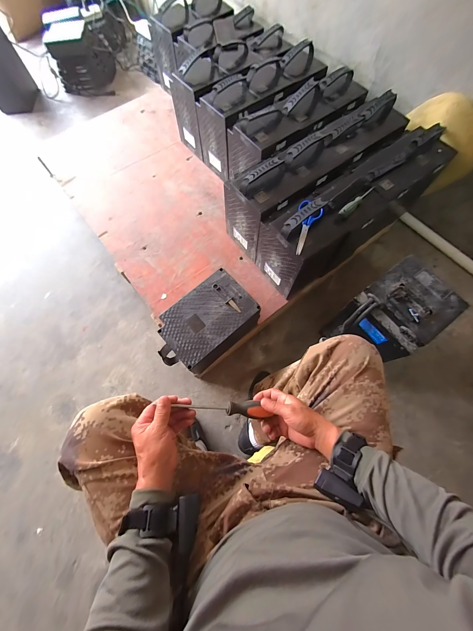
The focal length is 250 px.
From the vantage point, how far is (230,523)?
0.39 metres

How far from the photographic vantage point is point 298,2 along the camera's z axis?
910mm

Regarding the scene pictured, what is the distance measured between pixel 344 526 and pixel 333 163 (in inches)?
32.35

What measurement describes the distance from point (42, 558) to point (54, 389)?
478mm

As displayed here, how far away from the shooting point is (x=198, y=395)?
2.895ft

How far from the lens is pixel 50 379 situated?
0.90m

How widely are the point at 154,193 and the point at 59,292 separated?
21.86 inches

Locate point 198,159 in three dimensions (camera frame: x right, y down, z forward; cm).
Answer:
(-16.5, -67.2, 108.0)

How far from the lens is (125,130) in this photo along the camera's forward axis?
115.4cm

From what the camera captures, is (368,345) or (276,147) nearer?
(368,345)

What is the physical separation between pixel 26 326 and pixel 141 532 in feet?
3.15

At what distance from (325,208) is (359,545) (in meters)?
0.68

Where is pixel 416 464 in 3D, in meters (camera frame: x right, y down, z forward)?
(0.610, 0.502, 0.848)

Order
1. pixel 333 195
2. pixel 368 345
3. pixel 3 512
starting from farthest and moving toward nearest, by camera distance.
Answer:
1. pixel 3 512
2. pixel 333 195
3. pixel 368 345

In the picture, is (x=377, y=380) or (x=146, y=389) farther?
(x=146, y=389)

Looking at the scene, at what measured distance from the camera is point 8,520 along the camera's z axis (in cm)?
77.1

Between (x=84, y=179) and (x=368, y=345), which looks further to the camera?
(x=84, y=179)

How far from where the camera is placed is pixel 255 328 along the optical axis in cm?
85.2

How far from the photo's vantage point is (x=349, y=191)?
0.68 m

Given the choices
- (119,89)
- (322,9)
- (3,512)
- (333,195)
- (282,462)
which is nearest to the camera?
(282,462)

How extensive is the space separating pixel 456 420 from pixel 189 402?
89.9 centimetres

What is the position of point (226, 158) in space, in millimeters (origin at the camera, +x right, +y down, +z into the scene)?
(-37, -579, 927)

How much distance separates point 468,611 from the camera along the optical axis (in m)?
0.17
